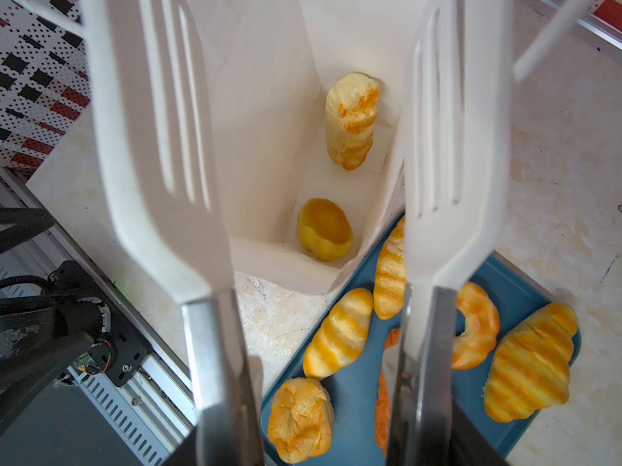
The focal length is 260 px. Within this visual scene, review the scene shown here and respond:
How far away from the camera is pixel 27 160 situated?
0.516 metres

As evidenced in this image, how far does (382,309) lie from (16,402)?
0.994ft

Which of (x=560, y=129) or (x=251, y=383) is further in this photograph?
(x=560, y=129)

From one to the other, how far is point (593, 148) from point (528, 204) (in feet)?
0.368

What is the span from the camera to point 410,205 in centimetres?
7.2

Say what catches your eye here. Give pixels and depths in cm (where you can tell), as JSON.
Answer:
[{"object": "striped croissant", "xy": [351, 120], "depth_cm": 26.8}, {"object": "round bun", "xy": [324, 228]}]

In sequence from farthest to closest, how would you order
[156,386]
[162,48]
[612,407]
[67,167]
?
[67,167]
[156,386]
[612,407]
[162,48]

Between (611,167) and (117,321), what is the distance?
72.5 centimetres

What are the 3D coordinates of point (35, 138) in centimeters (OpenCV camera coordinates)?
(-49.4, -16.0, 50.4)

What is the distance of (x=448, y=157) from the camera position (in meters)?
0.060

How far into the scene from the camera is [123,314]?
0.425 m

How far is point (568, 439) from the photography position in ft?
1.008

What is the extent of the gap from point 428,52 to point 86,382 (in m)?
0.580

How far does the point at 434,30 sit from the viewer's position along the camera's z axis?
62 mm

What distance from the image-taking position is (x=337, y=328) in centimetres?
33.2

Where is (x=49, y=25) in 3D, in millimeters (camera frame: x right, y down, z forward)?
(-400, -298, 425)

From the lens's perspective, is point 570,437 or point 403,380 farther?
point 570,437

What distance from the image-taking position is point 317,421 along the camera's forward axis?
12.56 inches
